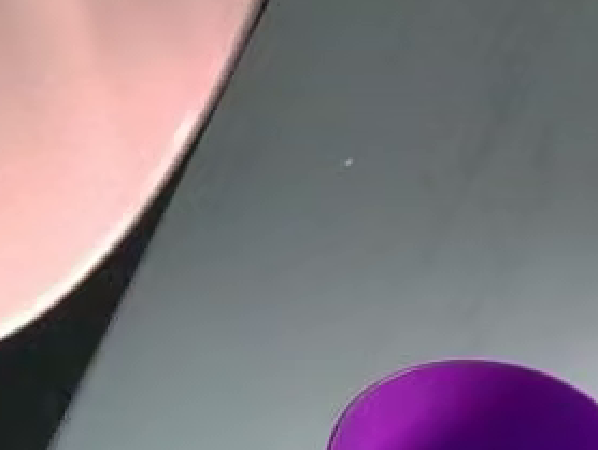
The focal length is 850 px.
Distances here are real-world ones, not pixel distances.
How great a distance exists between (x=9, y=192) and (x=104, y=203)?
18 millimetres

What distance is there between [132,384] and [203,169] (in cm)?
19.7

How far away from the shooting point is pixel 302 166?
76.7 cm

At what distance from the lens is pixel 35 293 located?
0.16 metres

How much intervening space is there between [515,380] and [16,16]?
0.13 meters

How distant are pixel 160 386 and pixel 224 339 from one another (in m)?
0.07

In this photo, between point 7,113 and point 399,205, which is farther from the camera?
point 399,205

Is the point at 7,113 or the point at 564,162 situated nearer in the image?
the point at 7,113

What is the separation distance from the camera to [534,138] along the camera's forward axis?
2.440ft

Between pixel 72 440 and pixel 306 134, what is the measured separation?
1.091ft

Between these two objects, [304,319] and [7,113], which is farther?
[304,319]

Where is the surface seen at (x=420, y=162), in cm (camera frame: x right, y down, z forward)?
(11.0, -5.6, 75.4)

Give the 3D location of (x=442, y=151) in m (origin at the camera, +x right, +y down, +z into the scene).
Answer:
(0.129, -0.066, 0.753)

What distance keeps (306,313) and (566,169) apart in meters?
0.27

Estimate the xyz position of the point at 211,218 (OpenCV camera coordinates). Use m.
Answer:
(-0.075, -0.006, 0.772)

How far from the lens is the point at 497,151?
74.7cm

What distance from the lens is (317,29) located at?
0.78 m

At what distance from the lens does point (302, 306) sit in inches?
29.69

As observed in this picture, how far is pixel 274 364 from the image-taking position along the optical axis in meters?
0.75

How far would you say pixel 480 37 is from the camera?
75.9 cm

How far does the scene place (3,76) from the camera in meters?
0.18
